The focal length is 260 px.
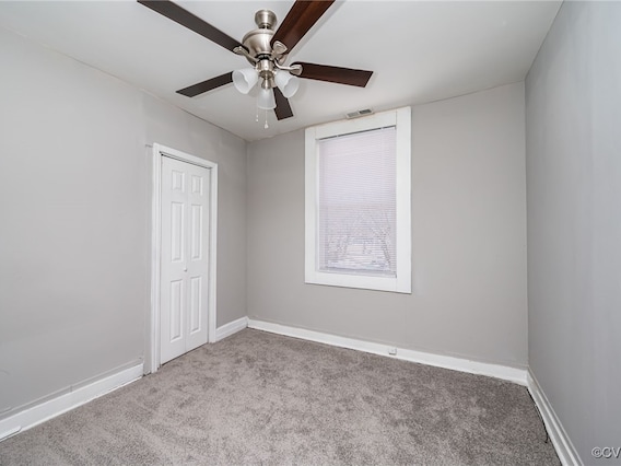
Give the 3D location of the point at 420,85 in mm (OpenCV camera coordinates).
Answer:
(987, -1322, 2382)

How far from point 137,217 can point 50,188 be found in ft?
2.03

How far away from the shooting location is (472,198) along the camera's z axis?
2472 millimetres

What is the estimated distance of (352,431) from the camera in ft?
5.62

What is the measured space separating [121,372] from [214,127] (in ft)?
8.85

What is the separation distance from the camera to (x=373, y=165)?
116 inches

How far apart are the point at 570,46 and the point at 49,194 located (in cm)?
336

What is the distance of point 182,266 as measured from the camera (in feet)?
9.41

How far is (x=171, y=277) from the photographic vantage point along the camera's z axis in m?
2.74

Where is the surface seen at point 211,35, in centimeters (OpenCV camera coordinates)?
(-50, -100, 135)

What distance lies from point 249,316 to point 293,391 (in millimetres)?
1716

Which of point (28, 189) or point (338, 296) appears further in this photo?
point (338, 296)

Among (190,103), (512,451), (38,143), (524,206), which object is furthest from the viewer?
(190,103)

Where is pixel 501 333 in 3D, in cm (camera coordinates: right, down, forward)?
(168, 88, 234)

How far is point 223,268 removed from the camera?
3359mm

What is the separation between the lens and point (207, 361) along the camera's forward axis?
2675mm

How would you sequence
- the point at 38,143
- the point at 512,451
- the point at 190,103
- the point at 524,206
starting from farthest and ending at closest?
the point at 190,103 > the point at 524,206 > the point at 38,143 > the point at 512,451

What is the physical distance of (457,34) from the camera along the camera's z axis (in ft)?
5.78

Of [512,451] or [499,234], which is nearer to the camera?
[512,451]

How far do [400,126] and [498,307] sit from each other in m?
1.96

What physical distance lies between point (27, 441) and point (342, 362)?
2303mm

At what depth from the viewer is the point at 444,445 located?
1589mm

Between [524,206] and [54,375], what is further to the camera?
[524,206]
